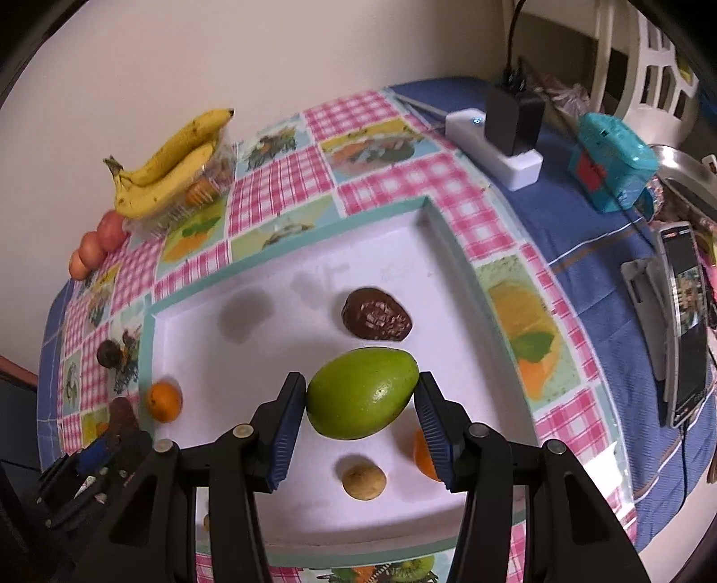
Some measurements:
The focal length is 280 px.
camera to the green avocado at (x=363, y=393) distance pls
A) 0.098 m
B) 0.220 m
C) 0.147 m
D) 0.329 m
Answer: A
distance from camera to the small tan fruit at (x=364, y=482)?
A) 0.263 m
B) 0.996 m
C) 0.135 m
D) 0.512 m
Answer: C
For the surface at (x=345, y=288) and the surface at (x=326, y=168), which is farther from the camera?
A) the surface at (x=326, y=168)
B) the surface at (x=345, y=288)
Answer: A
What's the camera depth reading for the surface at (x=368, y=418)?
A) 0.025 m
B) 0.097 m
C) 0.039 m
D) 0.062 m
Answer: B
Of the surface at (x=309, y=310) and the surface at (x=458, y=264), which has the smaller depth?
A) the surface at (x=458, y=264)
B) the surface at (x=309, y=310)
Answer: A
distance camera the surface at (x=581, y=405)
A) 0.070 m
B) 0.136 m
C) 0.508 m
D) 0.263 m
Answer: B
